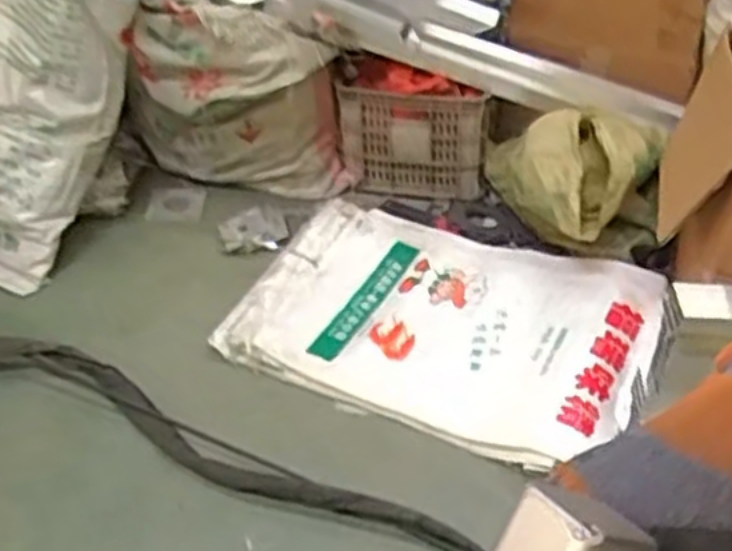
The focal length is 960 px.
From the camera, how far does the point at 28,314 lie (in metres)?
1.886

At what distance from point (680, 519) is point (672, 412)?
51 mm

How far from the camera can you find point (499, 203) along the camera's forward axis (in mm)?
2187

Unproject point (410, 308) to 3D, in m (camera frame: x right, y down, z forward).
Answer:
(0.089, 0.067, 1.915)

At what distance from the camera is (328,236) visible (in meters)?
2.035

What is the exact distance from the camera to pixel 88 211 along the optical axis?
2168 millimetres

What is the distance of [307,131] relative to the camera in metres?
2.178

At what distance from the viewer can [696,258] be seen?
1.612m

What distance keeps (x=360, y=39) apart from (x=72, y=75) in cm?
58.2

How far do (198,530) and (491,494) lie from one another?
0.474m

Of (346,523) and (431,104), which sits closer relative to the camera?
(346,523)

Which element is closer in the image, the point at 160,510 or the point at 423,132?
the point at 160,510

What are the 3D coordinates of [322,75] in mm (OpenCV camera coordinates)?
(-91, -427, 2107)

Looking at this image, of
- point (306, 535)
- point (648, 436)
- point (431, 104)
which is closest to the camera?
point (648, 436)

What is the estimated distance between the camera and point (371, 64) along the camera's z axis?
6.935ft

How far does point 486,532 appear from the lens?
1482 mm

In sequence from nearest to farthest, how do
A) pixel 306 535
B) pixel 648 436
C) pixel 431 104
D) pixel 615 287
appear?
1. pixel 648 436
2. pixel 306 535
3. pixel 615 287
4. pixel 431 104

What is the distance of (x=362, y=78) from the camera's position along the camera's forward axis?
6.991ft

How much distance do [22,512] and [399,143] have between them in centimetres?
108.7

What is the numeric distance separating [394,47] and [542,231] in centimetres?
50.9

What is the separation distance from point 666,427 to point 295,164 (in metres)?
1.914

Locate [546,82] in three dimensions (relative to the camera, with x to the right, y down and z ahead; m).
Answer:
(0.394, -0.420, 2.096)

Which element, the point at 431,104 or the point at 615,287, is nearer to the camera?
the point at 615,287
